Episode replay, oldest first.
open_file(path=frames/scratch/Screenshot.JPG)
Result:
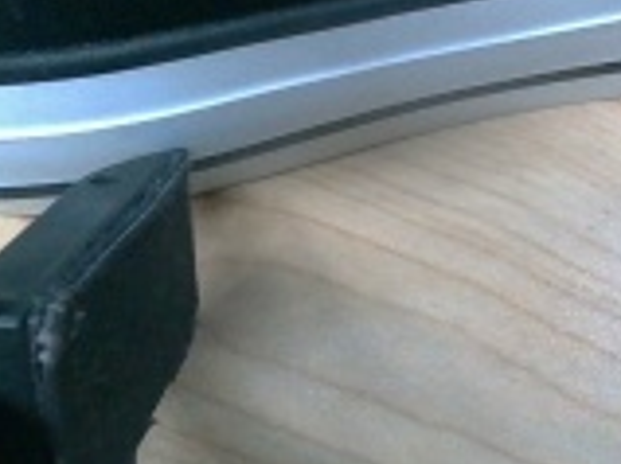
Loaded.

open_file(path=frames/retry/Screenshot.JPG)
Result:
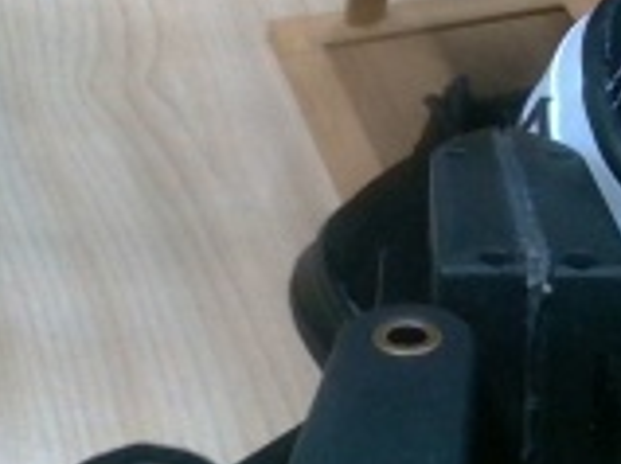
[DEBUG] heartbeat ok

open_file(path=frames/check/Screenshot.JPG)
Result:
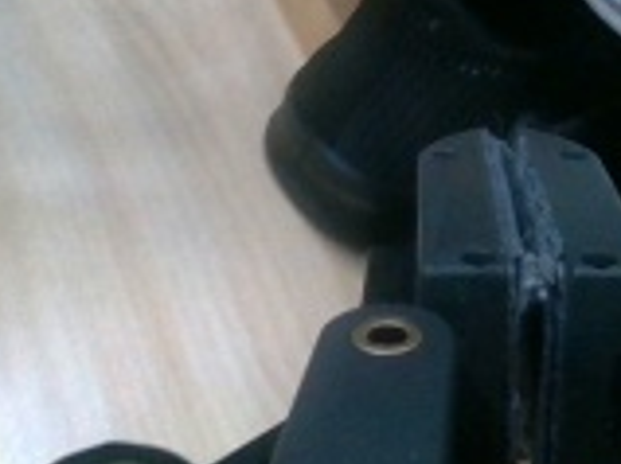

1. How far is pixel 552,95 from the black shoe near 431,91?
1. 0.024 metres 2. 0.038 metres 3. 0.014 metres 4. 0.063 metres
2
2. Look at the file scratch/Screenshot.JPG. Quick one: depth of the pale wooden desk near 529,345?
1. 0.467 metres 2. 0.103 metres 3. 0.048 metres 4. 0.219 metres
2
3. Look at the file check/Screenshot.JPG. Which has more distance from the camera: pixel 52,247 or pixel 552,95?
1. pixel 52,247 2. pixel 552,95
1
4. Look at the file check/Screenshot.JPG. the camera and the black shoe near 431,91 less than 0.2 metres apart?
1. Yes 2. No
2
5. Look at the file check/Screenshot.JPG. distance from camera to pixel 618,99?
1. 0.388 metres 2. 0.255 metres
2
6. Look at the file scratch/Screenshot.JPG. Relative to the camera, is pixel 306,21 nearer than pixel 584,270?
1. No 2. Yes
2
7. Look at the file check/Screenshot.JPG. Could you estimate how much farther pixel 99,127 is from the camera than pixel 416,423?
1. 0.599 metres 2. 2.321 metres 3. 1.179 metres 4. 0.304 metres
4
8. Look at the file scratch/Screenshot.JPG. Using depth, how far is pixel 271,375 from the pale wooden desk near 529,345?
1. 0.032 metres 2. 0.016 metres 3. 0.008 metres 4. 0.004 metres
1
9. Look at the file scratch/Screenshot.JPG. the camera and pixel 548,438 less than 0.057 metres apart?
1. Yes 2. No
2
